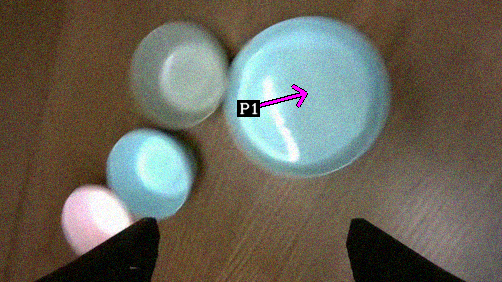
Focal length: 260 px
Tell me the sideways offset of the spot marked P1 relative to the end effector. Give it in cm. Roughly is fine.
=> right by 7 centimeters
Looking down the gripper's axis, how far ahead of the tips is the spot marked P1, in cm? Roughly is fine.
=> about 24 centimeters
